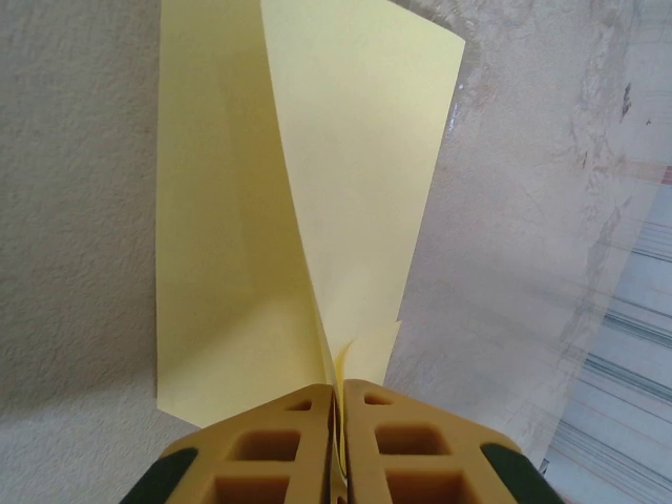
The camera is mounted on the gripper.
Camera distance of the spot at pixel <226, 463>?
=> about 6.0 cm
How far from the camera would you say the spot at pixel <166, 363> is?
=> about 9.9 cm
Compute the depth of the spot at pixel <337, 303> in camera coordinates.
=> about 13.8 cm
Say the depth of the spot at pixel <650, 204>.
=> about 54.3 cm
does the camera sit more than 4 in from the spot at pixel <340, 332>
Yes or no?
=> yes
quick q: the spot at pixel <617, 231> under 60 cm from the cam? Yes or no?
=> yes
